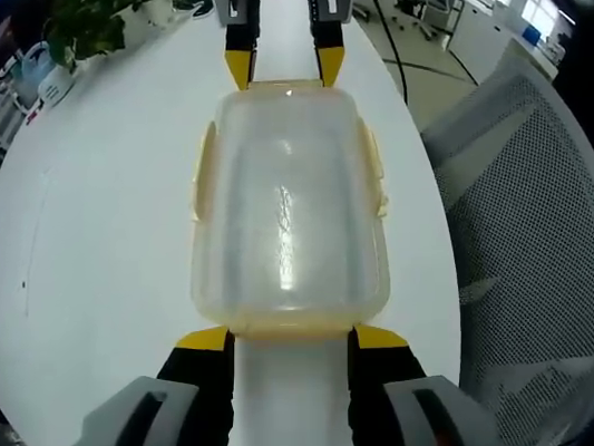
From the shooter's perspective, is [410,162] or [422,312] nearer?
[422,312]

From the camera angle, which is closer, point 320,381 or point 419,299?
point 320,381

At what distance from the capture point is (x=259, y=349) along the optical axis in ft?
0.552

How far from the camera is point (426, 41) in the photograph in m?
1.738

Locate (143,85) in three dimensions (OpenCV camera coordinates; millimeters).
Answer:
(-272, -238, 296)

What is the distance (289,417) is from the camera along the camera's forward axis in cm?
14.5

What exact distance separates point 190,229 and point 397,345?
0.192 meters

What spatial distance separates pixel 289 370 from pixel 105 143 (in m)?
0.377

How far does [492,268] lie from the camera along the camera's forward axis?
175 millimetres

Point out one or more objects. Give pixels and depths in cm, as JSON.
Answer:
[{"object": "container", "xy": [286, 210], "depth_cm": 16.8}]

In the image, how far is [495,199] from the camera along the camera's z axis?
17.6cm

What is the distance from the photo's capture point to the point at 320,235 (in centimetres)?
16.4

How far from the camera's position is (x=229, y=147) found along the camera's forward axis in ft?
0.565

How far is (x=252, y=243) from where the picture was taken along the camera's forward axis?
16.3 centimetres

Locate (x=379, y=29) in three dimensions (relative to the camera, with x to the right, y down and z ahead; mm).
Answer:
(858, -2024, 1742)

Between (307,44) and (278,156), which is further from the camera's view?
(307,44)

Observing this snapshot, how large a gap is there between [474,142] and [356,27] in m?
0.366

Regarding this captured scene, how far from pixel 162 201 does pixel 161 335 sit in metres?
0.132
